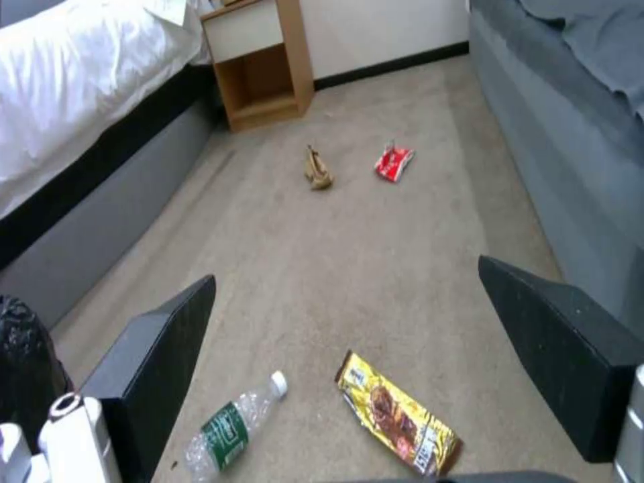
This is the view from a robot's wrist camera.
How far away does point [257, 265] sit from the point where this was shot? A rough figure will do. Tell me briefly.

Roughly 89 centimetres from the viewpoint.

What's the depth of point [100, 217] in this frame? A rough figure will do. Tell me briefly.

Approximately 105 centimetres.

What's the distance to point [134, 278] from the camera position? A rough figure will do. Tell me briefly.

Roughly 100 centimetres.

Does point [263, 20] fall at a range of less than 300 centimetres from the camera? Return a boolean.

true

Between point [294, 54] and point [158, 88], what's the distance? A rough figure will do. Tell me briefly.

Best guess: 62 centimetres.

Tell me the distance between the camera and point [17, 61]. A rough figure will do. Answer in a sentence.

It's about 83 centimetres away.

